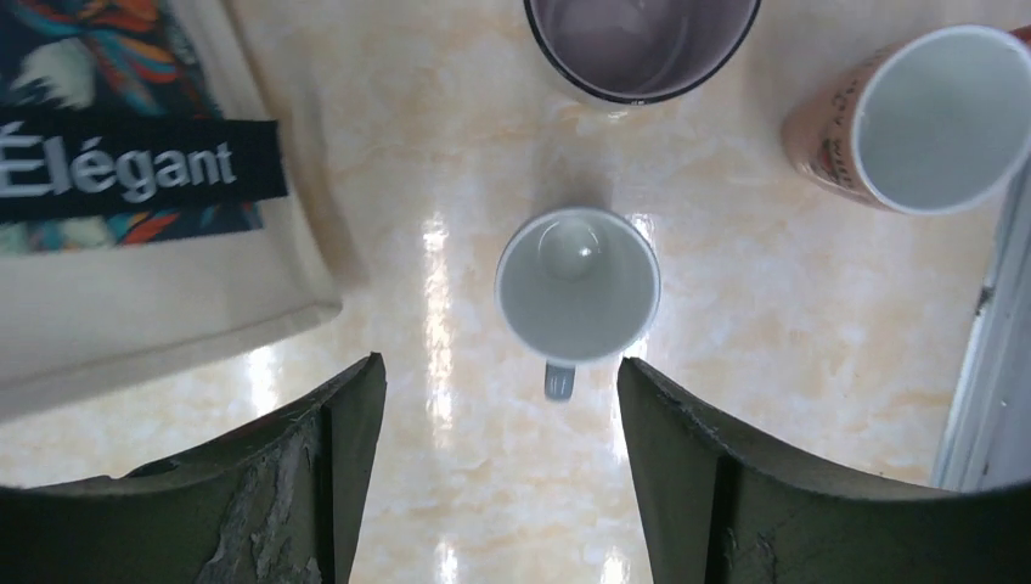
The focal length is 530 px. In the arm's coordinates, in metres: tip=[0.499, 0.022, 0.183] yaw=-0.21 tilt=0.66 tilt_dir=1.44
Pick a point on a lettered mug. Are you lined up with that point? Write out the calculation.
Lettered mug: at (578, 286)
Where the gripper would land if lowered straight down: (516, 301)
Offset right in the image ≈ 0.032 m
Offset up in the image ≈ -0.005 m (as if seen from straight overhead; perspective puts the point's pixel above the landing spot)
Image right, in the arm's axes = (cos(yaw), sin(yaw)) = (cos(-0.21), sin(-0.21)) = (0.978, -0.208)
Image up, in the arm's axes = (-sin(yaw), cos(yaw)) = (0.208, 0.978)
Move = offset right * image right + offset up * image up = 0.032 * (0.978, -0.208) + (-0.005) * (0.208, 0.978) = (0.030, -0.012) m
Target = tip + move = (0.499, 0.022) + (0.030, -0.012) = (0.529, 0.010) m
Distance to move = sqrt(0.030^2 + (-0.012)^2) = 0.032 m
Lined up (within 0.02 m)? 0.032 >= 0.02, so no
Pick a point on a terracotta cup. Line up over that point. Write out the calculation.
Terracotta cup: at (907, 136)
Where the gripper would land if lowered straight down: (516, 301)
Offset right in the image ≈ 0.185 m
Offset up in the image ≈ 0.074 m
Image right, in the arm's axes = (cos(yaw), sin(yaw)) = (cos(-0.21), sin(-0.21)) = (0.978, -0.208)
Image up, in the arm's axes = (-sin(yaw), cos(yaw)) = (0.208, 0.978)
Move = offset right * image right + offset up * image up = 0.185 * (0.978, -0.208) + 0.074 * (0.208, 0.978) = (0.196, 0.034) m
Target = tip + move = (0.499, 0.022) + (0.196, 0.034) = (0.695, 0.056) m
Distance to move = sqrt(0.196^2 + 0.034^2) = 0.199 m
Lined up already (within 0.02 m)? 0.199 >= 0.02, so no
